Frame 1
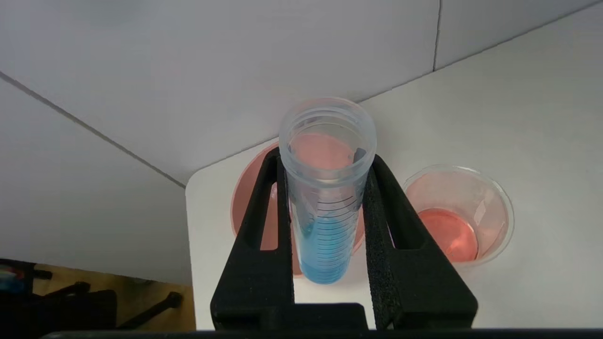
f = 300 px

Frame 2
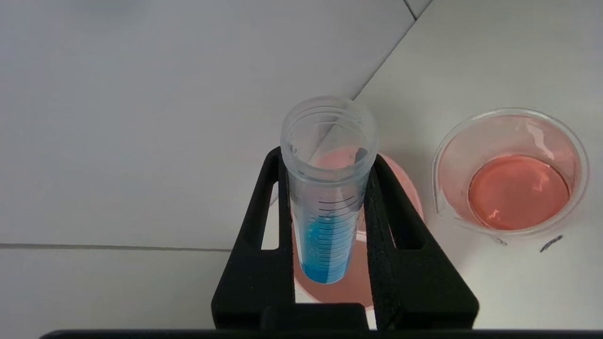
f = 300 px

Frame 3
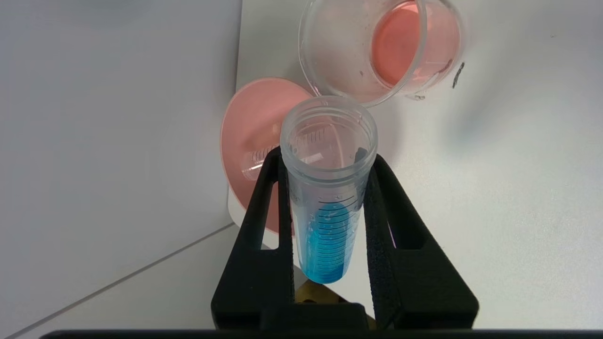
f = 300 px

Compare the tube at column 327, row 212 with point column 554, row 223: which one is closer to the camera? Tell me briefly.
The tube at column 327, row 212, by the look of it.
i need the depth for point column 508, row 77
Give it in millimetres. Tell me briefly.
It's roughly 223 millimeters from the lens.
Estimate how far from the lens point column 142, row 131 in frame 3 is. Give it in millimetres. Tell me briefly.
About 315 millimeters.
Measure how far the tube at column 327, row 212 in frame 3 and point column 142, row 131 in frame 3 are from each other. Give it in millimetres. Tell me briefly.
Best guess: 269 millimeters.
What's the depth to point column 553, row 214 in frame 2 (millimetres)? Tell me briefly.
About 245 millimeters from the camera.
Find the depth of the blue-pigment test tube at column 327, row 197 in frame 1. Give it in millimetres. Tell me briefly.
The camera is 108 millimeters from the blue-pigment test tube at column 327, row 197 in frame 1.
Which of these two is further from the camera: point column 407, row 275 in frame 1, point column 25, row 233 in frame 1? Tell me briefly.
Point column 25, row 233 in frame 1 is deeper.
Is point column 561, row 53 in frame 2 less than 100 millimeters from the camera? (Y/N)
N
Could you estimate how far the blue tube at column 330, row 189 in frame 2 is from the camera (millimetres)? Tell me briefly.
Roughly 105 millimeters.
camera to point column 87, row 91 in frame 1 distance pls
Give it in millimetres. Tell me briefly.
It's 294 millimeters away.
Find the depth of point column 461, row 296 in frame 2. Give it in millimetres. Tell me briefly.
Roughly 66 millimeters.
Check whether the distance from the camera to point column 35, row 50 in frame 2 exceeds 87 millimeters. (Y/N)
Y
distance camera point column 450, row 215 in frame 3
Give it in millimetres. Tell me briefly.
I'd estimate 274 millimeters.
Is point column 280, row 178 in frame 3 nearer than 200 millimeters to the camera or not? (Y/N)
Y
